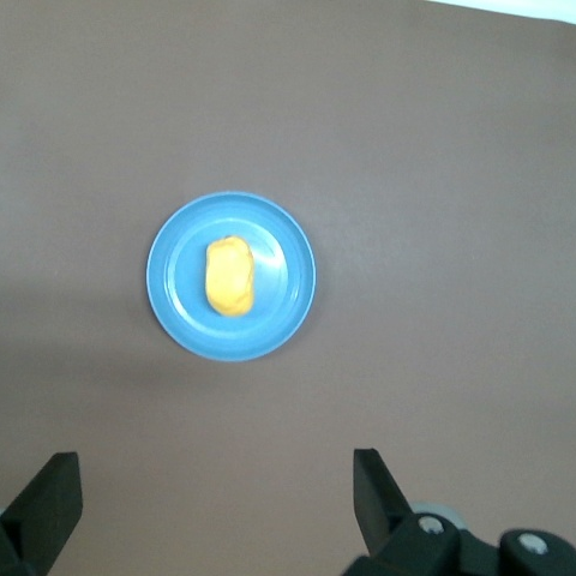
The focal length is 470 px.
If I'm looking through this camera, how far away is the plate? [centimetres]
56.2 cm

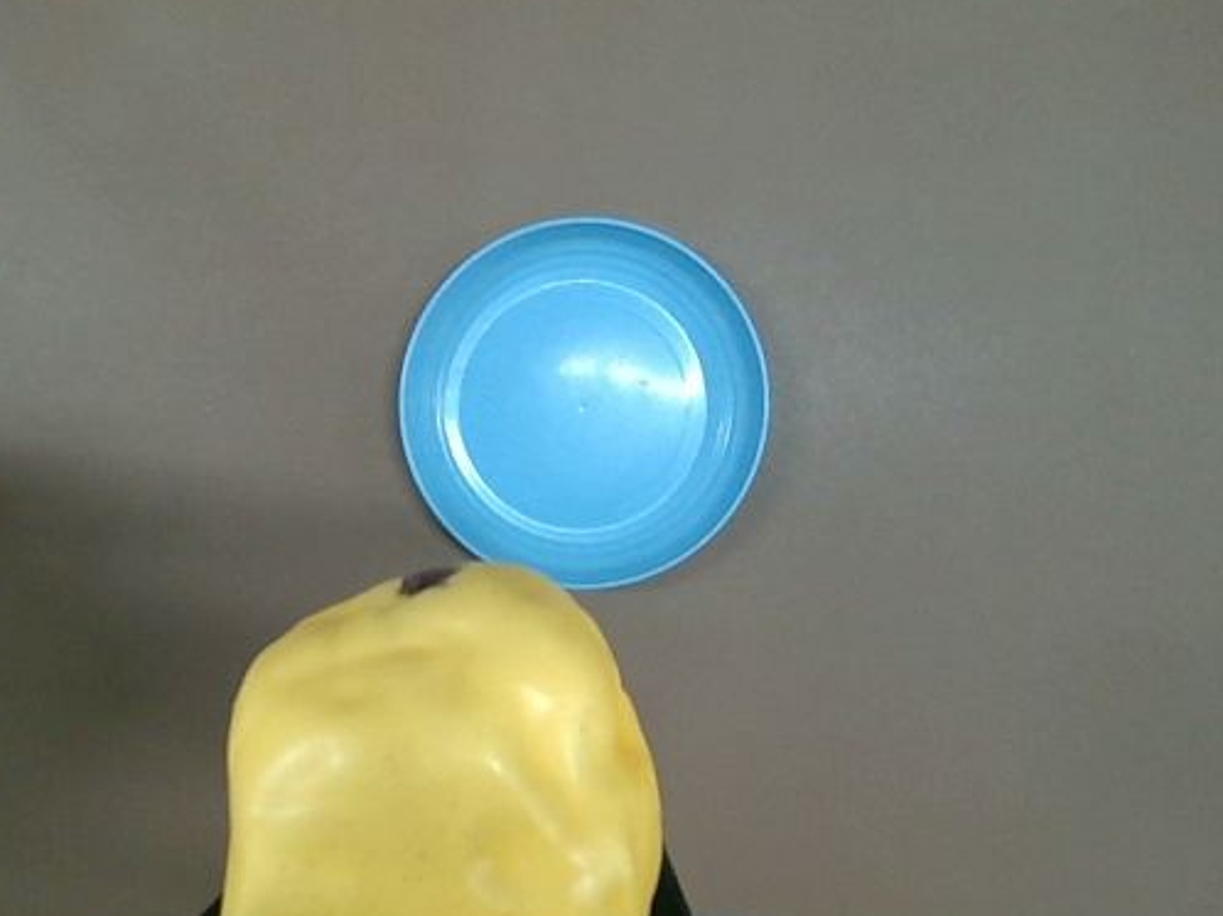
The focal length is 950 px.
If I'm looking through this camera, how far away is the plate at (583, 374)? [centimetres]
52.3 cm

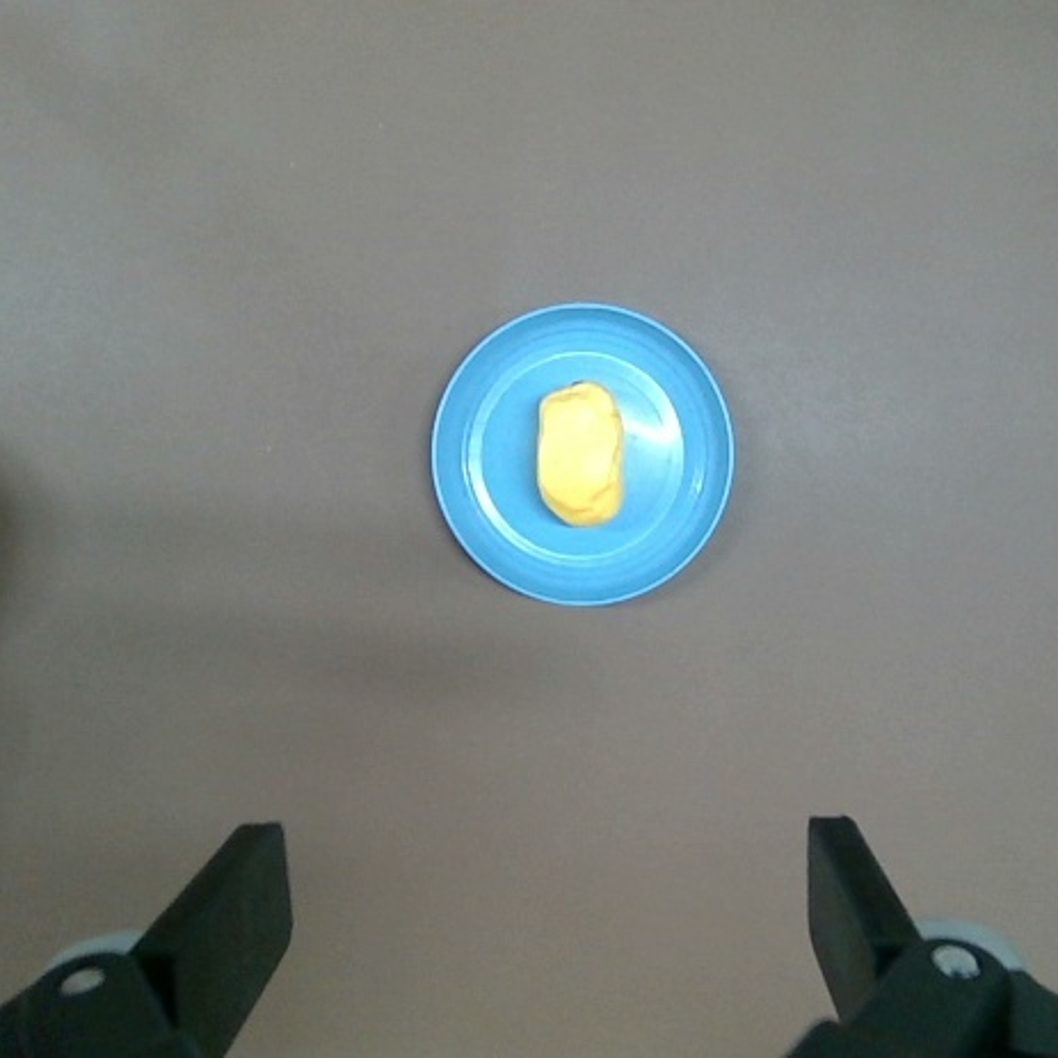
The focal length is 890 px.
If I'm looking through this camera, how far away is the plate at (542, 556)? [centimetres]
59.6 cm

